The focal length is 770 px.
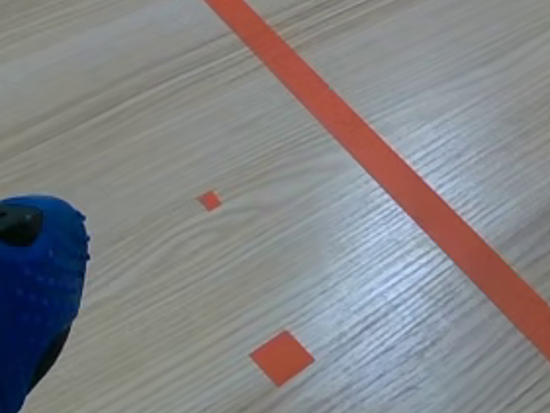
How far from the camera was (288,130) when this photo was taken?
1.324ft

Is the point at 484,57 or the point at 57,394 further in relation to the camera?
the point at 484,57

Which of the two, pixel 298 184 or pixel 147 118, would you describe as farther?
pixel 147 118

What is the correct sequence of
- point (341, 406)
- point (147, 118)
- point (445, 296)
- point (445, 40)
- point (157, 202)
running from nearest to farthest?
point (341, 406) → point (445, 296) → point (157, 202) → point (147, 118) → point (445, 40)

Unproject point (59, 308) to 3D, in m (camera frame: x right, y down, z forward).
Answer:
(-0.030, 0.014, 0.110)

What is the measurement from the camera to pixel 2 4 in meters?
0.470

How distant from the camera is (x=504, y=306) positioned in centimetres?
33.6

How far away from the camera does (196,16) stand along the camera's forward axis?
46.0 cm

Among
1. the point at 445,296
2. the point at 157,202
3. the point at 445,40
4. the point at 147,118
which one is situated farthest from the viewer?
the point at 445,40

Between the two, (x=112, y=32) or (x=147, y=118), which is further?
(x=112, y=32)

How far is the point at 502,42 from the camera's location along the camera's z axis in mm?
439

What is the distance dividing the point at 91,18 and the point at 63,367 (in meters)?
0.223

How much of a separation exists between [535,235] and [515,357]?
0.066m

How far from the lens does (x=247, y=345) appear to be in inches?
13.02

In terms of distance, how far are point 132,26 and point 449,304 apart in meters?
0.248

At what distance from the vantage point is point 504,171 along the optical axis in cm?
38.2

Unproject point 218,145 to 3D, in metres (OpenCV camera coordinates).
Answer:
(-0.028, -0.031, 0.398)

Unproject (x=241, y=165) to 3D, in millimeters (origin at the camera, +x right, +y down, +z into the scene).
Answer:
(-16, -21, 390)

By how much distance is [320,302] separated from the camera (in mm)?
341

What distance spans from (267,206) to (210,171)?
3.7 cm

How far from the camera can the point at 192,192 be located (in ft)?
1.248

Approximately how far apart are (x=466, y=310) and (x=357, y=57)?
0.168m

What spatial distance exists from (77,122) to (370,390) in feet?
0.686
